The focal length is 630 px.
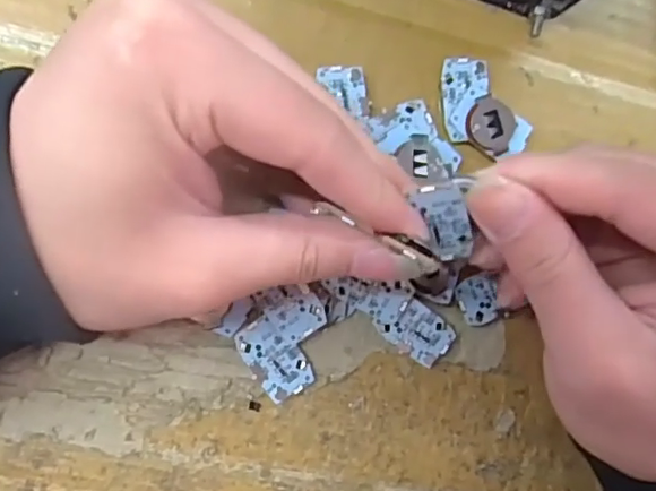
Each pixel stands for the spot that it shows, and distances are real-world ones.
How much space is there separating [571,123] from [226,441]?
6.87 inches

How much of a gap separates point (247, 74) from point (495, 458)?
17.8 cm

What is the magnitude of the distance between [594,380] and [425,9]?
0.147 meters

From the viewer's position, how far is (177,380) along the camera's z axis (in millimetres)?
219

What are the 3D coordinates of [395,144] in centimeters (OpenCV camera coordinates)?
(2.4, -3.6, 22.3)

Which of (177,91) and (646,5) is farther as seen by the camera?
(646,5)

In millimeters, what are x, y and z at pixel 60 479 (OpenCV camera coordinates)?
(-89, 78, 210)

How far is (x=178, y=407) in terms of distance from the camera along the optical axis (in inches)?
8.58

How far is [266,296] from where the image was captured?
0.216 m

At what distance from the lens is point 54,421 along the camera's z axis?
0.209 metres

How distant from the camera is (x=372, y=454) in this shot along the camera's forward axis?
0.230m

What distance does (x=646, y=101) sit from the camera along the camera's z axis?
9.87 inches

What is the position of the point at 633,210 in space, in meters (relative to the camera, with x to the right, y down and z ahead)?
(0.074, -0.008, 0.154)

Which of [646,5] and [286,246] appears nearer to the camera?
[286,246]

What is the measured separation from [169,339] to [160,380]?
14 mm

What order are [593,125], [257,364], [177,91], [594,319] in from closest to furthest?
[177,91] < [594,319] < [257,364] < [593,125]

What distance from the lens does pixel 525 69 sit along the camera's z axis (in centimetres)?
24.1

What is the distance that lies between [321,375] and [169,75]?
131 millimetres

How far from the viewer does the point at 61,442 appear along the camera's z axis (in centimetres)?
20.9

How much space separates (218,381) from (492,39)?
16.2 cm

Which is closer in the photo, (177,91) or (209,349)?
(177,91)

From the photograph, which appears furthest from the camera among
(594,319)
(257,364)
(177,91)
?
(257,364)

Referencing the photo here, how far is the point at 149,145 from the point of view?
133 millimetres
